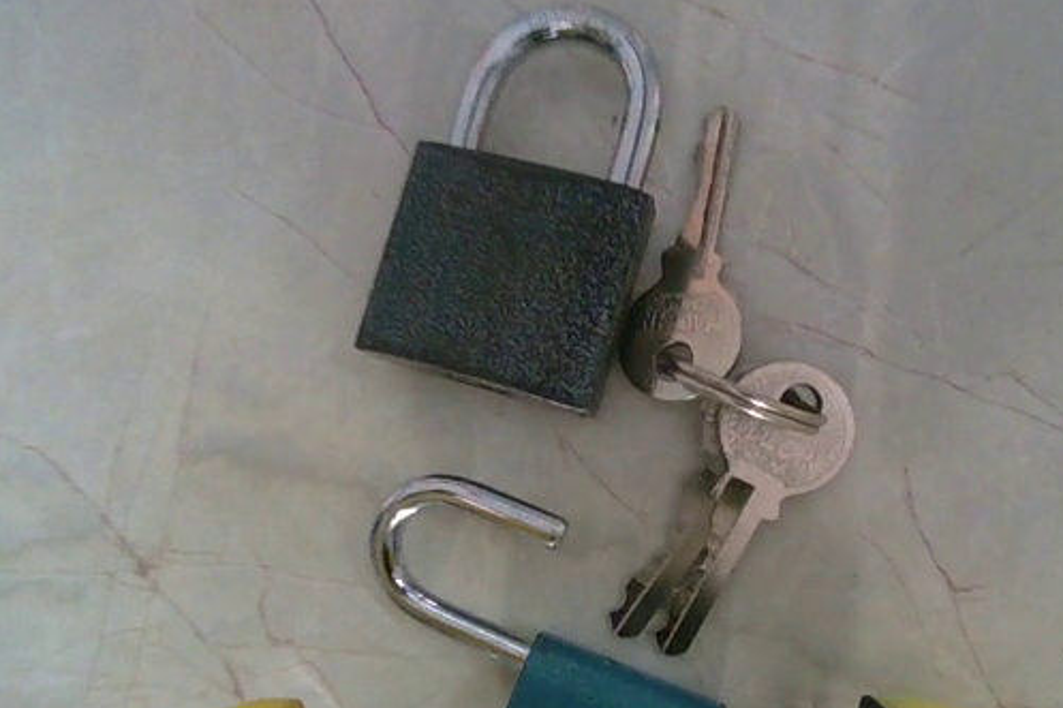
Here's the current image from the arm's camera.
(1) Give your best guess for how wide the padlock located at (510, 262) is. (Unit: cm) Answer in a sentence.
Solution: The estimated width of the padlock located at (510, 262) is 3.1 cm.
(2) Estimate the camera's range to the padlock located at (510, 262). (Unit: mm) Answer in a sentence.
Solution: The camera sees the padlock located at (510, 262) at a depth of 101 mm.
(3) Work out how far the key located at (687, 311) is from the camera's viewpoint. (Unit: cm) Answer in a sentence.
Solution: From the viewpoint of this photo, the key located at (687, 311) is 10.7 cm away.
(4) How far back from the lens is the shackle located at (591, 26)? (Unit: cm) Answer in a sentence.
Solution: The distance from the camera to the shackle located at (591, 26) is 10.8 cm.
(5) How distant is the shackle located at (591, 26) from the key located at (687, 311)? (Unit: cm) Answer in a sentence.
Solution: Going straight from the key located at (687, 311) to the shackle located at (591, 26) covers 3.9 cm.
